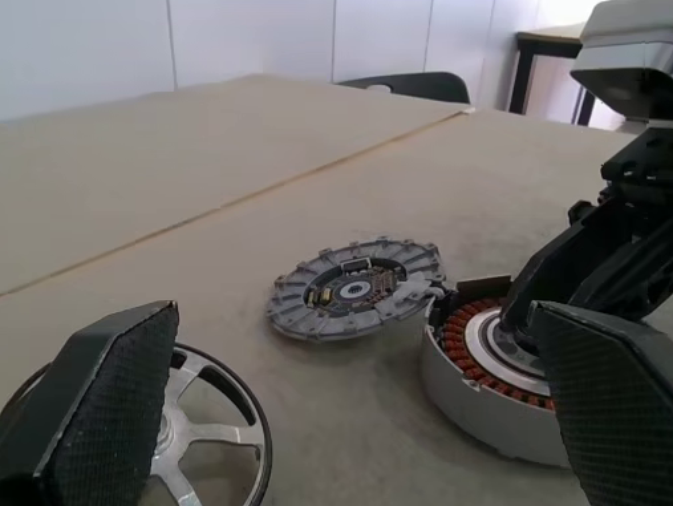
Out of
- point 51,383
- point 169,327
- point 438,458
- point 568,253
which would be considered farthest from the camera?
point 568,253

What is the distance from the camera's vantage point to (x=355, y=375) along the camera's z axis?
206mm

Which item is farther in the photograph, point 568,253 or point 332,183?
point 332,183

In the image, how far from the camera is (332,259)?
0.894 ft

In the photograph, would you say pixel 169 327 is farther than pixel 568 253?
No

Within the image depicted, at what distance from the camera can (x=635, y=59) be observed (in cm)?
17.2

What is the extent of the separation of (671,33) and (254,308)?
0.187 meters

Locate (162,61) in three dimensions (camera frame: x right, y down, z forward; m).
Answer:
(-0.242, -0.267, 0.722)

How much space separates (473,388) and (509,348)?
0.098ft

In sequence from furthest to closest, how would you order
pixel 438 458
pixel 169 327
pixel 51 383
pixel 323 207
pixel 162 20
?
pixel 162 20 → pixel 323 207 → pixel 438 458 → pixel 169 327 → pixel 51 383

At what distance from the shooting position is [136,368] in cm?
7.9

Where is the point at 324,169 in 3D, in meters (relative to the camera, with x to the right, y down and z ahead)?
(-0.010, -0.070, 0.442)

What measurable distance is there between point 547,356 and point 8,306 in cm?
23.8

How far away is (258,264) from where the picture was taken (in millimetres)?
284

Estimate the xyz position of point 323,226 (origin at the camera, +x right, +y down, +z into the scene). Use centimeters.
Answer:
(-0.8, -1.6, 33.2)

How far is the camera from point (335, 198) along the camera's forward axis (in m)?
0.379

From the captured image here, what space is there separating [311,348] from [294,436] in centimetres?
5.1

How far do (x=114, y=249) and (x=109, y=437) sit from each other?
0.247 metres

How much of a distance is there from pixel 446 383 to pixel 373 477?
0.043m

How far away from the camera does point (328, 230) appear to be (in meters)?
0.328

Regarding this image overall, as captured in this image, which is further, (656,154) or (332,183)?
(332,183)

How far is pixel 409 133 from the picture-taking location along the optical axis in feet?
1.836

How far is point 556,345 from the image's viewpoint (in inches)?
3.77
